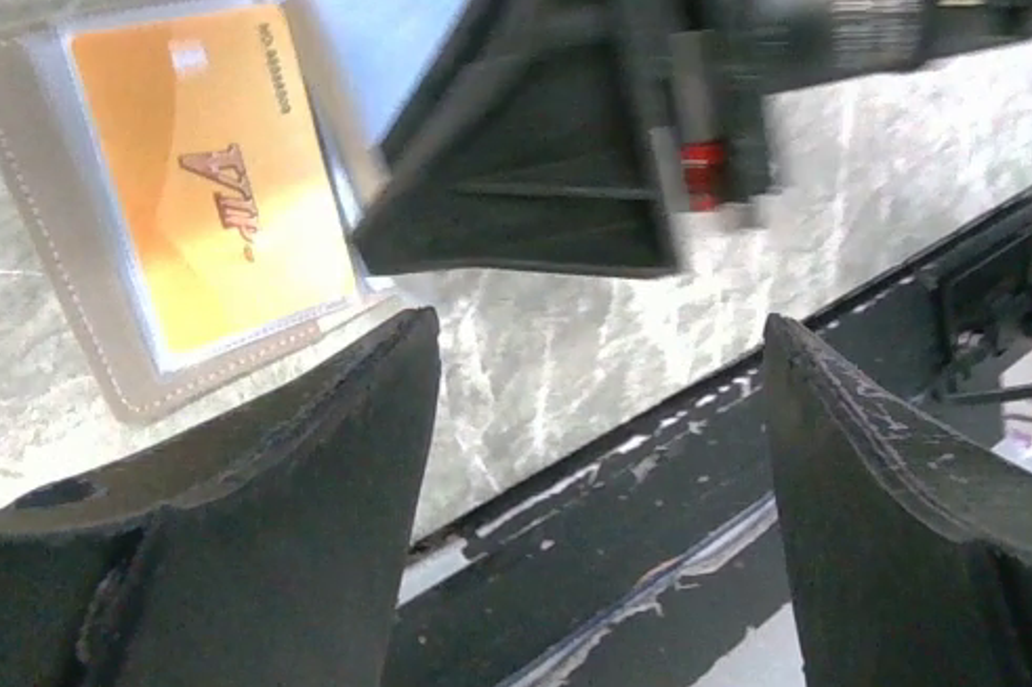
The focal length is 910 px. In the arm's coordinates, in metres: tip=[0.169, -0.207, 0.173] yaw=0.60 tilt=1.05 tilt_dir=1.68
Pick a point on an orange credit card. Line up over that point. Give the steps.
Orange credit card: pixel (190, 80)
Where the gripper would land: (294, 272)
Gap right in the image ≈ -0.028 m
Gap up in the image ≈ 0.052 m
Image right, in the arm's axes = (cos(yaw), sin(yaw)) = (cos(0.60), sin(0.60)) = (0.825, 0.565)
Image up, in the arm's axes = (-sin(yaw), cos(yaw)) = (-0.565, 0.825)
Move = gap right × image right + gap up × image up = -0.028 × (0.825, 0.565) + 0.052 × (-0.565, 0.825) = (-0.052, 0.027) m
Target = tip + move = (0.169, -0.207) + (-0.052, 0.027) = (0.117, -0.180) m
Length of the move = √((-0.052)² + 0.027²) = 0.059 m
Lined up before moving (within 0.02 m)? 0.059 ≥ 0.02, so no
